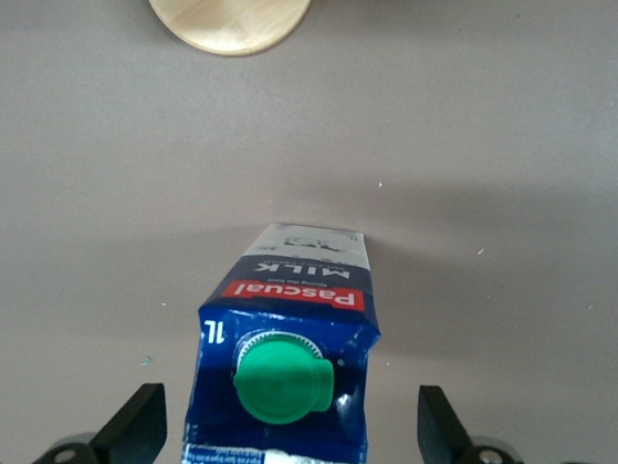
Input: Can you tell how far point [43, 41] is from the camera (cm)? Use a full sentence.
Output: Point [43, 41] has a depth from the camera of 33.1 centimetres.
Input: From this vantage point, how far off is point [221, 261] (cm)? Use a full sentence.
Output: The distance between the lens and point [221, 261] is 35.3 centimetres.
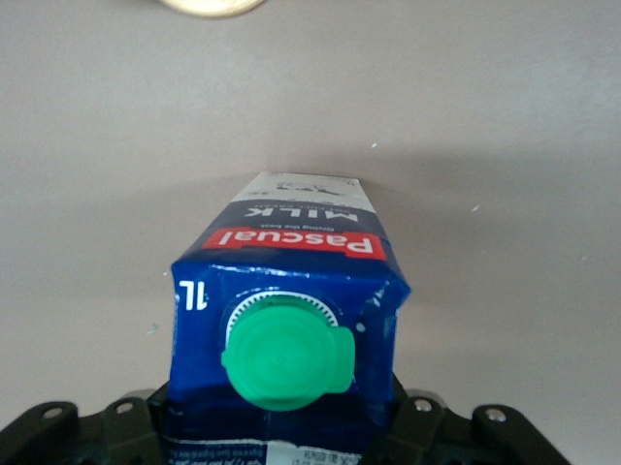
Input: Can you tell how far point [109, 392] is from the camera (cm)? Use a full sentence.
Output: Point [109, 392] has a depth from the camera of 36.1 centimetres.
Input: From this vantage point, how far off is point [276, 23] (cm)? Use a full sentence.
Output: The distance between the lens and point [276, 23] is 26.6 centimetres.
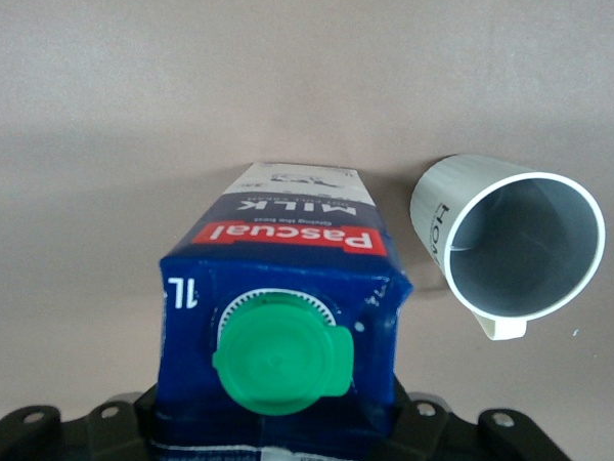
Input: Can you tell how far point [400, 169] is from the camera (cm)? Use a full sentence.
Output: Point [400, 169] has a depth from the camera of 28.6 centimetres.
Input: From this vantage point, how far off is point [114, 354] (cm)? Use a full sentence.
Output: The distance between the lens and point [114, 354] is 34.2 centimetres.
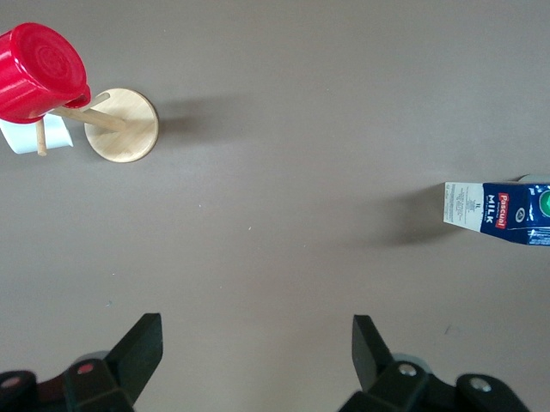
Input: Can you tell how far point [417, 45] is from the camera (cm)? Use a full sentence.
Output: Point [417, 45] has a depth from the camera of 55.3 centimetres.
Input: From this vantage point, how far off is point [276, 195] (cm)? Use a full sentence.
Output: The distance between the lens and point [276, 195] is 58.4 centimetres.
